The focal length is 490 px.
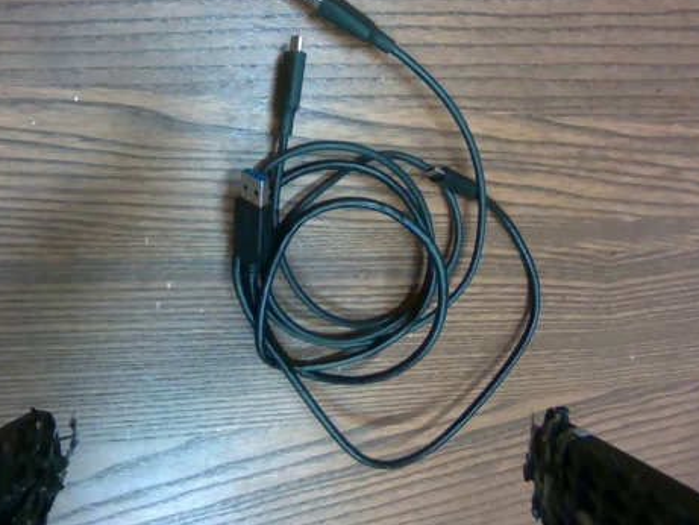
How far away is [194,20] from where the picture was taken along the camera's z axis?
202mm

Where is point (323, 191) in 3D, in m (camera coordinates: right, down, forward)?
(-0.013, -0.033, 0.230)

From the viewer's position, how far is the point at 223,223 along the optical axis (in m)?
0.224

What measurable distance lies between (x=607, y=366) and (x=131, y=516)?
0.957 feet

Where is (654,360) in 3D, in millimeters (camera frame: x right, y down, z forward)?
(196, 63, 334)

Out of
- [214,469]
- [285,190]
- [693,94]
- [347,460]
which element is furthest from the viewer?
[693,94]

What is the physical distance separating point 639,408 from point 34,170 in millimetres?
378

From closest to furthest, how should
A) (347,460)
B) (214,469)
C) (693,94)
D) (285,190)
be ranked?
1. (285,190)
2. (214,469)
3. (347,460)
4. (693,94)

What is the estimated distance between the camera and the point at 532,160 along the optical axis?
271 millimetres

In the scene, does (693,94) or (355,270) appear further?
(693,94)

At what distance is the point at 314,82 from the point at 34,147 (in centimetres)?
12.3

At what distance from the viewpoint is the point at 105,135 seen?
7.84 inches

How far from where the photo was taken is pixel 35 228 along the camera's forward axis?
19.7cm

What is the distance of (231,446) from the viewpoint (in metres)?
0.250

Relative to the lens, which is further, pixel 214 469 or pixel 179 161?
pixel 214 469

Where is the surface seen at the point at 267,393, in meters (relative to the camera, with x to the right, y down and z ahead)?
(-0.043, 0.067, 0.250)

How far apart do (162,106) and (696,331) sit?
13.89 inches

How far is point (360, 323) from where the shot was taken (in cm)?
25.4

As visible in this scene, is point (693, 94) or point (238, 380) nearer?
point (238, 380)

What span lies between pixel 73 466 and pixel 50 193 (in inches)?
5.16

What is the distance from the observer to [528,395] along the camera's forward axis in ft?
1.007

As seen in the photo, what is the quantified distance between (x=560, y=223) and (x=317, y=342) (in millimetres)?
152

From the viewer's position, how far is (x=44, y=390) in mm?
212
